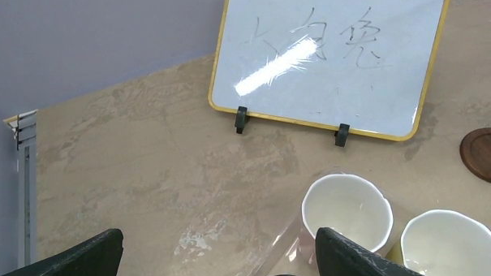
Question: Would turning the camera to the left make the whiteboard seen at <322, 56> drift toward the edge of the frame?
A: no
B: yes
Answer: B

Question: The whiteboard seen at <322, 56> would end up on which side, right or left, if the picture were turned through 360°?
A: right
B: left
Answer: A

